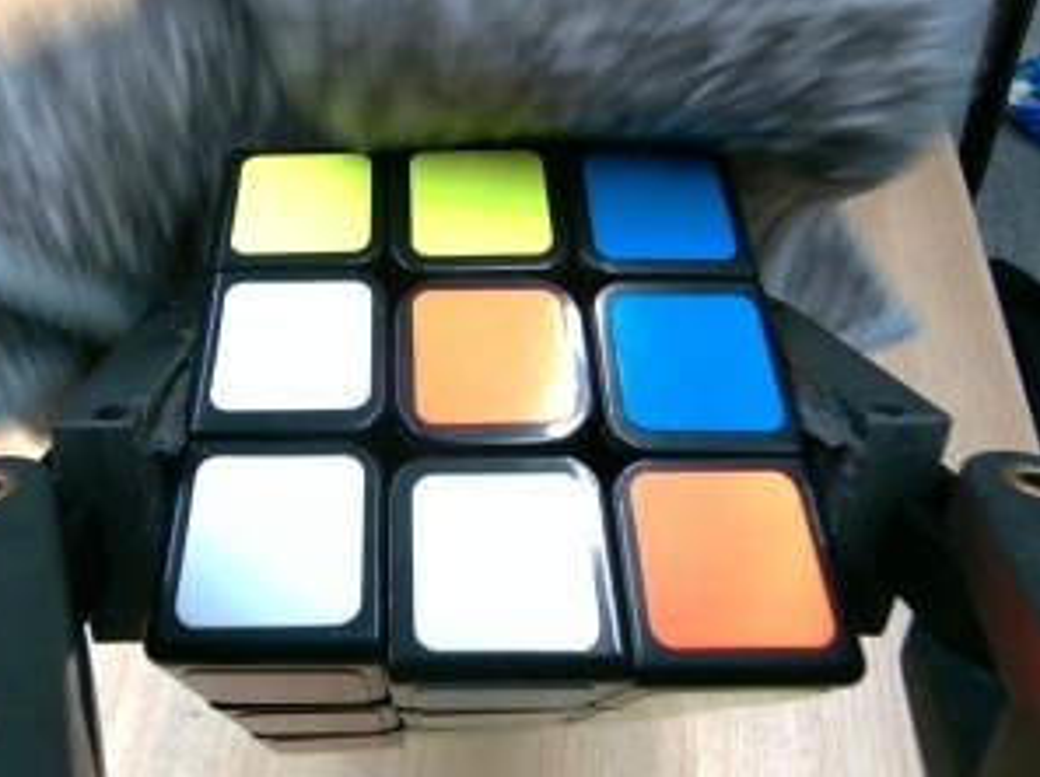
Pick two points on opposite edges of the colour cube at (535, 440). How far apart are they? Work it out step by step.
Actual size ≈ 6.2 cm
Opposite edges: (182, 455), (795, 429)
Size in the image = √((795 − 182)² + (455 − 429)²) = 614 px
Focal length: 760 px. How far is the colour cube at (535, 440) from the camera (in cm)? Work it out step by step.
Depth = focal length × actual size ÷ size in the image = 760 × 6.2 ÷ 614 = 7.7 cm
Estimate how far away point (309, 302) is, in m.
0.09
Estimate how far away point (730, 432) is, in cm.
7.7
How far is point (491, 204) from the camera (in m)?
0.09
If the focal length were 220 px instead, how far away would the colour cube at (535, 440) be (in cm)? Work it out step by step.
Depth = focal length × actual size ÷ size in the image = 220 × 6.2 ÷ 614 = 2.2 cm
